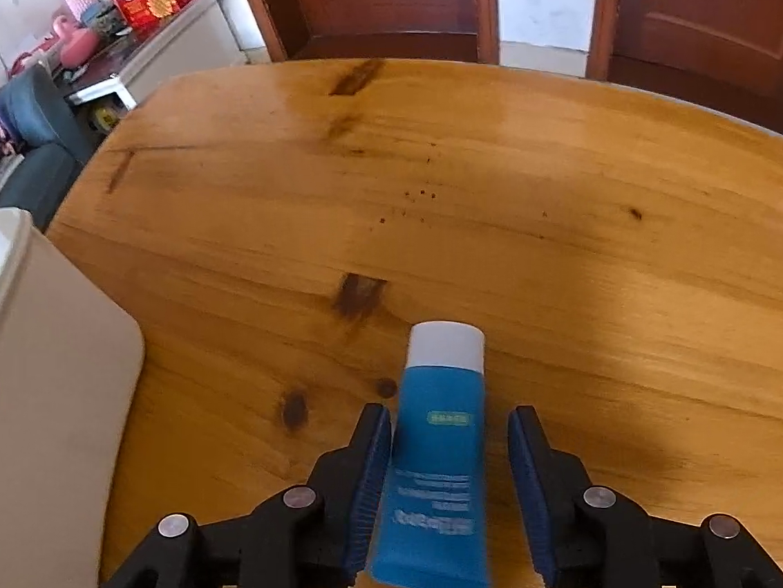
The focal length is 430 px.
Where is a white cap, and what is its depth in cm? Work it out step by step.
Position in the image: (452, 344)
Opposite edges: (409, 343), (483, 348)
Apparent size = √((483 − 409)² + (348 − 343)²) = 74 px
Physical size ≈ 2.1 cm
Depth = focal length × physical size / apparent size = 430 × 2.1 / 74 = 12.2 cm
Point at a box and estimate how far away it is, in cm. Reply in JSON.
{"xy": [153, 4], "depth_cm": 90.7}
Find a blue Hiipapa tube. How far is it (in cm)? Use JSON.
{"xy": [429, 547], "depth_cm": 9.5}
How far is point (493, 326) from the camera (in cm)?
14.6
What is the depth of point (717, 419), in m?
0.123
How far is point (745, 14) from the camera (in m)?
0.881
